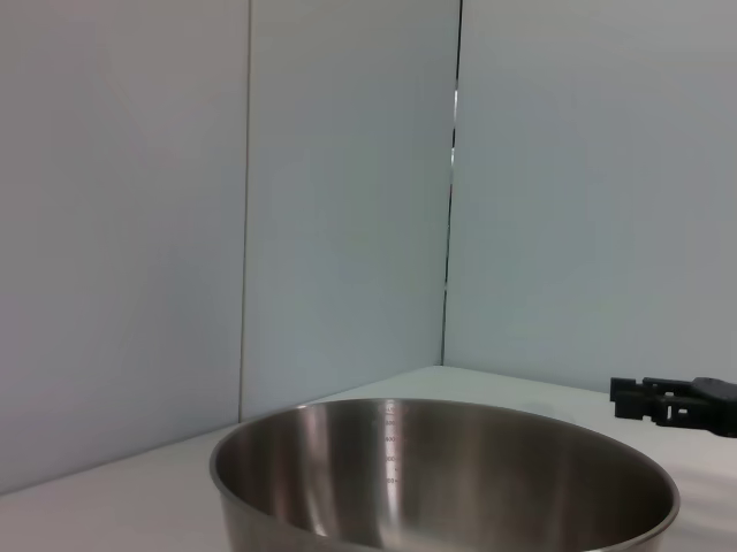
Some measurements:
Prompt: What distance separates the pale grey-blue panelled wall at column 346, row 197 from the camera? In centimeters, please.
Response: Approximately 79.5 cm

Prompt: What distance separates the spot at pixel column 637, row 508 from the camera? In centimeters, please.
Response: Approximately 34.0 cm

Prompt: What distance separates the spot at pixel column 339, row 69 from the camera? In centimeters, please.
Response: Approximately 76.4 cm

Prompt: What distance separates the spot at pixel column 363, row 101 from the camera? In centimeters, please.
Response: Approximately 80.6 cm

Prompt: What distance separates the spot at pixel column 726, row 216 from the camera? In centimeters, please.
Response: Approximately 79.4 cm

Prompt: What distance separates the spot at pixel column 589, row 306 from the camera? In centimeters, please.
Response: Approximately 88.8 cm

